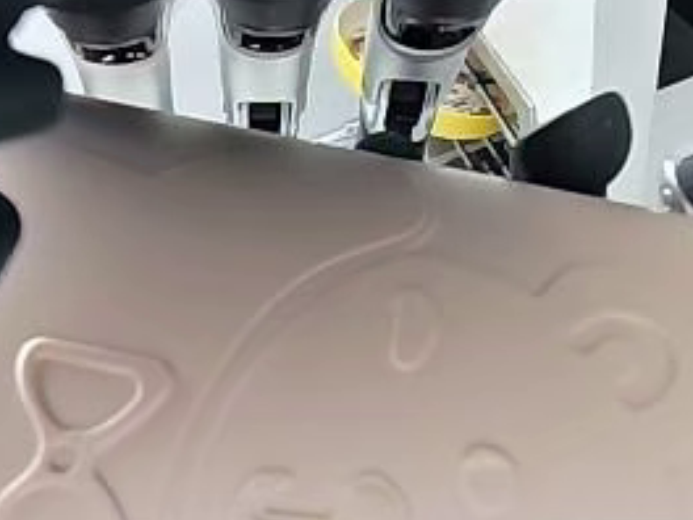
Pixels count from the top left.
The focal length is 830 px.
depth from camera for the spot at pixel 305,166 That's 9.6 centimetres.
Depth reading at the spot at pixel 177,132? About 9.9 centimetres from the camera.
Looking at this photo, what's the depth of the spot at pixel 182,169? That's 9.5 centimetres.
how far away is the spot at pixel 51,174 from the camera in this shot Somewhere near 9.2 centimetres.
Estimate the camera's range to the spot at pixel 342,161. Somewhere near 9.8 centimetres.
Say the depth of the spot at pixel 460,495. Depth: 8.5 centimetres.
